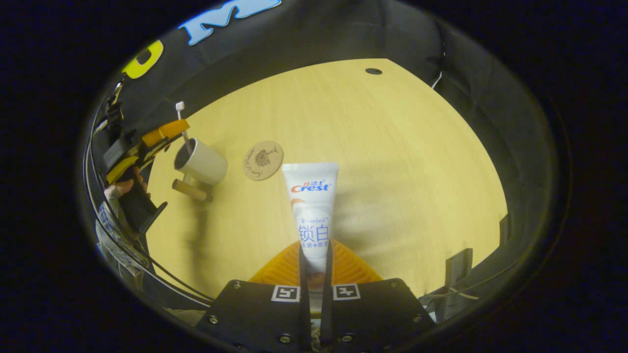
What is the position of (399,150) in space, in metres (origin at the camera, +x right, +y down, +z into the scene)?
(0.163, -0.067, 0.264)

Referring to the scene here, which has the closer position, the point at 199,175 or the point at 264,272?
the point at 264,272

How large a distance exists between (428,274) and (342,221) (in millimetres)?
200

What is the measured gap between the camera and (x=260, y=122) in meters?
0.375

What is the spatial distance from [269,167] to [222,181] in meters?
0.130

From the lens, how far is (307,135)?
0.321 meters

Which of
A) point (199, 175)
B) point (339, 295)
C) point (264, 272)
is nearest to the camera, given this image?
point (339, 295)

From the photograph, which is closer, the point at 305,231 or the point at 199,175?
the point at 305,231

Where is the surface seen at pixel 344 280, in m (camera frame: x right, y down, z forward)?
(0.019, 0.071, 0.079)

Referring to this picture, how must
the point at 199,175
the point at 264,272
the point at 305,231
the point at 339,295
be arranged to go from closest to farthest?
the point at 339,295
the point at 264,272
the point at 305,231
the point at 199,175

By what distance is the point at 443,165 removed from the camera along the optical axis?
22.9cm

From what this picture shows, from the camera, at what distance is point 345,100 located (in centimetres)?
34.1

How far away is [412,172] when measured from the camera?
243mm

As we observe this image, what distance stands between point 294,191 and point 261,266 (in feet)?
0.752

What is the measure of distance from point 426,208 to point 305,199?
227mm

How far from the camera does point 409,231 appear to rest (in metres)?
0.210

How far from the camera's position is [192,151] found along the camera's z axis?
262mm

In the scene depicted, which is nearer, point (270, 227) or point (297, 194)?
point (297, 194)

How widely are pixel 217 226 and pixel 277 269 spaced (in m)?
0.274

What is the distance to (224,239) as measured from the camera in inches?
10.70

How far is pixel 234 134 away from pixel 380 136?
375mm

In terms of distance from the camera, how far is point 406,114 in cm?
28.9

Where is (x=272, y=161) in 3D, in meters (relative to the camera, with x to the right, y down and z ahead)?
(-0.086, -0.047, 0.312)
